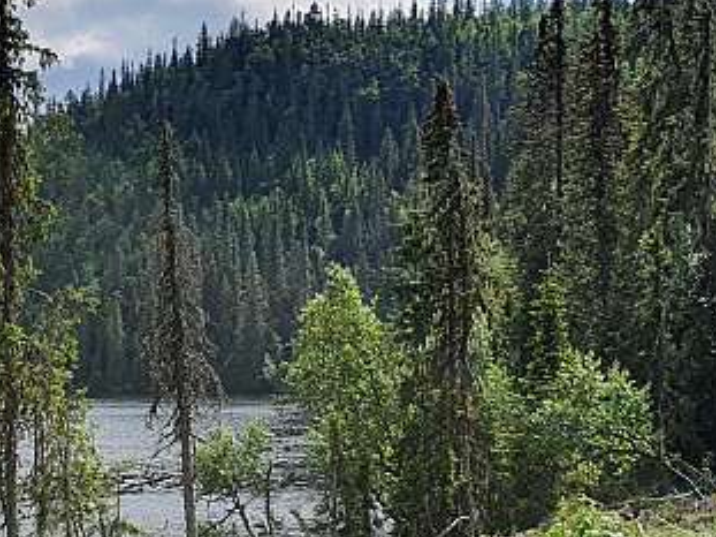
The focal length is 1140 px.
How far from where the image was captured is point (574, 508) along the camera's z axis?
30.8ft

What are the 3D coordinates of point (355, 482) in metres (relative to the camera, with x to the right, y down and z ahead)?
(-0.13, 7.18, 38.17)

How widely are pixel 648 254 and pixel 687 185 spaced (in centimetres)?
321

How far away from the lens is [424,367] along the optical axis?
96.6 feet

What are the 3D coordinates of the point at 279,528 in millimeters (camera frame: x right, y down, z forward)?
(-2820, 9391, 40537)

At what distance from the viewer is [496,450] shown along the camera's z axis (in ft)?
103

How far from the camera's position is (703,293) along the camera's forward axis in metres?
39.5

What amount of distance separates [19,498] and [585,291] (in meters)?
21.5

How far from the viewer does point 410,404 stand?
32780 millimetres

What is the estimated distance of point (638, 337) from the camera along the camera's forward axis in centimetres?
3813

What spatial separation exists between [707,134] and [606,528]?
113ft

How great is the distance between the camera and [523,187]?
1901 inches

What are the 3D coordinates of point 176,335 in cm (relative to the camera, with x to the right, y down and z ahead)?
(-429, 156, 2649)

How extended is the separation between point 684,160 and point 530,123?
861 cm

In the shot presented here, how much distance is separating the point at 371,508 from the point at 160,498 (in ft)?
47.2

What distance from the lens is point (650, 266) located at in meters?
39.2

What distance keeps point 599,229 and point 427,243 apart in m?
13.4

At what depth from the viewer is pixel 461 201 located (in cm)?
2706
